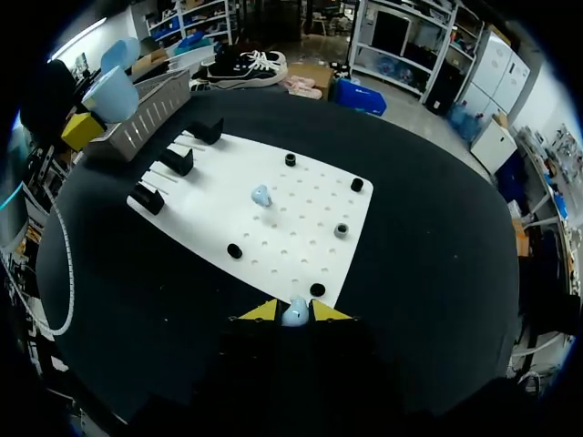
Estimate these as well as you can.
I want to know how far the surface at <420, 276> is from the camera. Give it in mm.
173 mm

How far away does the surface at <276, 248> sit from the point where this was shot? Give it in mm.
177 mm

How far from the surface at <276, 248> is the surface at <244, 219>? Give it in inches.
1.7 in

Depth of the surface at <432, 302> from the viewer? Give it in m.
0.160 m

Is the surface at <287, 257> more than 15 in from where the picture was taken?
no

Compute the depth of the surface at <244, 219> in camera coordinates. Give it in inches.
7.4 in

